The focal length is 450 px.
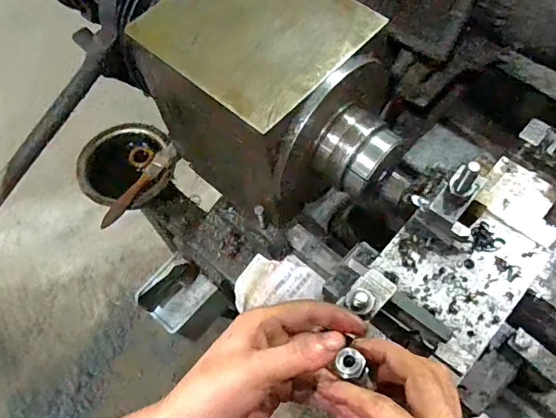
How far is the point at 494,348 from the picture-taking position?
0.40 metres

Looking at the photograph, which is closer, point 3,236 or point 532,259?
point 532,259

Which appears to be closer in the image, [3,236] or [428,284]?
[428,284]

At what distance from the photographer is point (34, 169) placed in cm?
140.6

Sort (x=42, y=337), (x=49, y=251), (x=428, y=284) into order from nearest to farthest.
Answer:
1. (x=428, y=284)
2. (x=42, y=337)
3. (x=49, y=251)

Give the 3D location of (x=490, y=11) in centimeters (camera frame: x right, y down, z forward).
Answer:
(25.7, -23.6, 55.7)

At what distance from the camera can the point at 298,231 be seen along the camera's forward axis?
1.609 feet

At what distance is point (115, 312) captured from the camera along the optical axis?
1.42m

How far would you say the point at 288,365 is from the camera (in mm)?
255

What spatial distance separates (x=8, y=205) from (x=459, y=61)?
1.34m

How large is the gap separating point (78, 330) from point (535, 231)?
4.055 feet

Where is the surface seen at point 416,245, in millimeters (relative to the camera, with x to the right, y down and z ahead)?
(122, 32, 393)

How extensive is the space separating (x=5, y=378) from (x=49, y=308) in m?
0.22

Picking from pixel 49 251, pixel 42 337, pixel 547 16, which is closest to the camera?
pixel 547 16

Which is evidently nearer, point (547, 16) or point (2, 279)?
point (547, 16)

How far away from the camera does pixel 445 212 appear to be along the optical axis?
0.37 metres

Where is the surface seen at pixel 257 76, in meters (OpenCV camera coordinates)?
(-0.016, -0.106, 0.372)

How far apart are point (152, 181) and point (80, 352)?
0.98 meters

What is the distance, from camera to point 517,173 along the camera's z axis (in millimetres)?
469

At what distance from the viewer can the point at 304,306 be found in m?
0.29

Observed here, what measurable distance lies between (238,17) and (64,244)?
128.3cm

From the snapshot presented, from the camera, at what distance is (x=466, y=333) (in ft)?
1.17

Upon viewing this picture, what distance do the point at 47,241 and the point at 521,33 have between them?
55.22 inches
